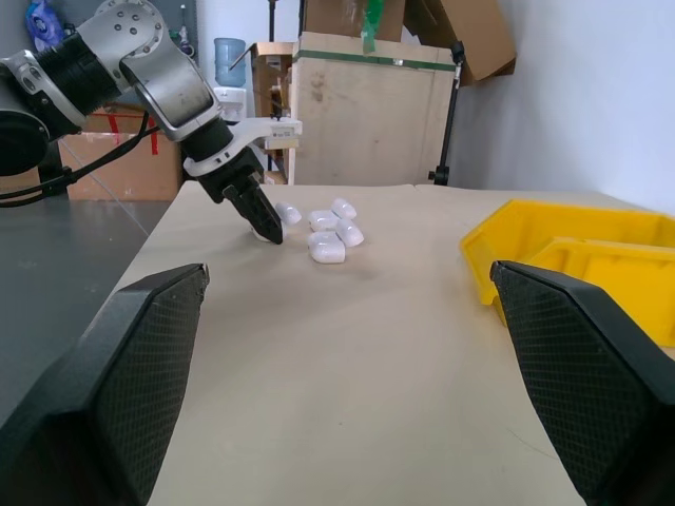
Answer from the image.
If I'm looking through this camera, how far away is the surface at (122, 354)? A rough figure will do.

around 6 cm

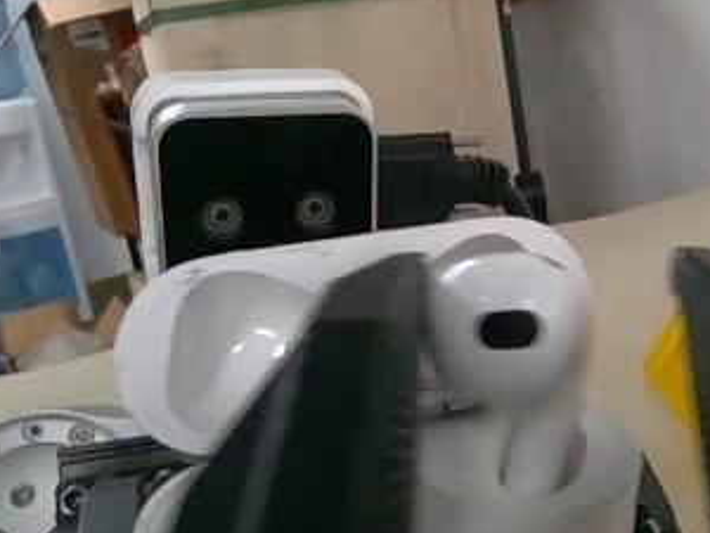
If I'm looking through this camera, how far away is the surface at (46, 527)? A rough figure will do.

around 24 cm

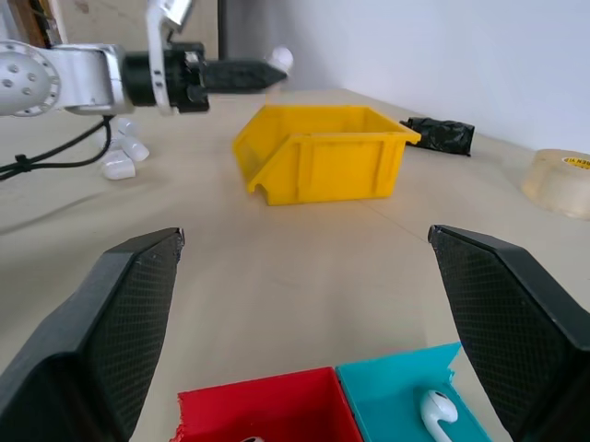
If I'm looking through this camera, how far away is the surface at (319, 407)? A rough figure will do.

around 19 cm

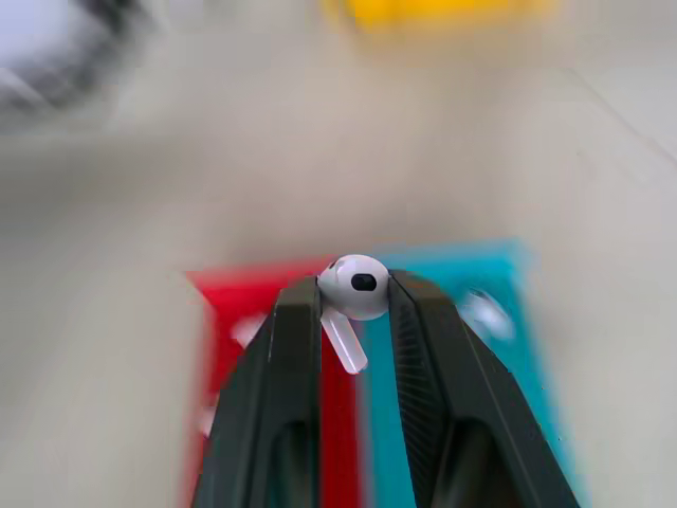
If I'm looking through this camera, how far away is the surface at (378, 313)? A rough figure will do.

around 10 cm

